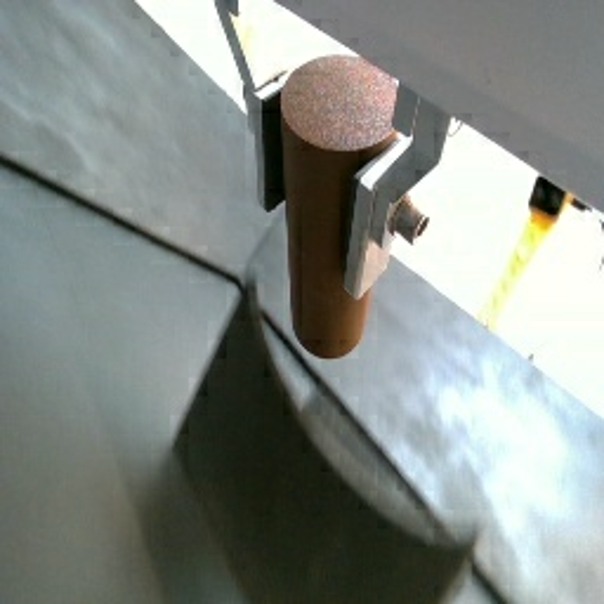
the surface at 97,451 distance from viewpoint	151 millimeters
the surface at 279,409 depth value	151 millimeters
the surface at 201,189 depth	472 millimeters
